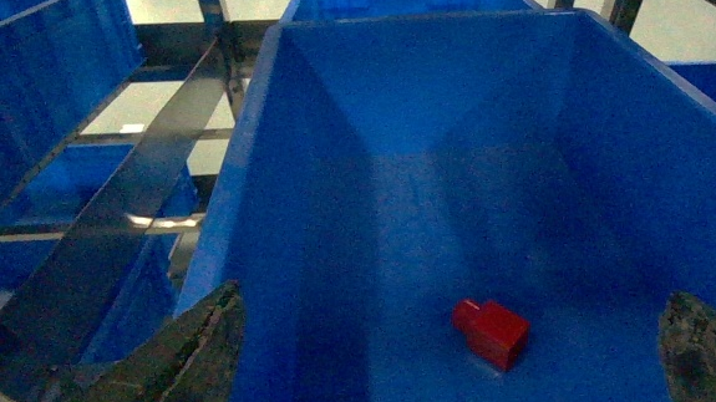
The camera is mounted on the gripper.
Should the gripper go up or down in the onboard camera view so it's aimed squarely at the red block at (494, 332)?
a) down
b) up
a) down
Can you confirm the red block at (494, 332) lies to the right of the end effector?
a) Yes
b) No
a) Yes
Report the depth value at the red block at (494, 332).
a) 1.657m
b) 0.372m
c) 3.496m
d) 0.785m
b) 0.372m
